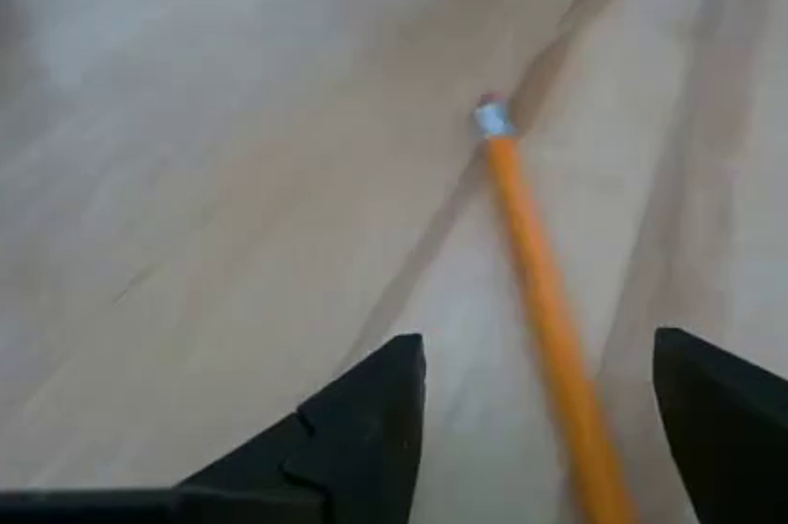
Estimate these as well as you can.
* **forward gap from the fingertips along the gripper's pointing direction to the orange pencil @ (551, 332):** 1.9cm
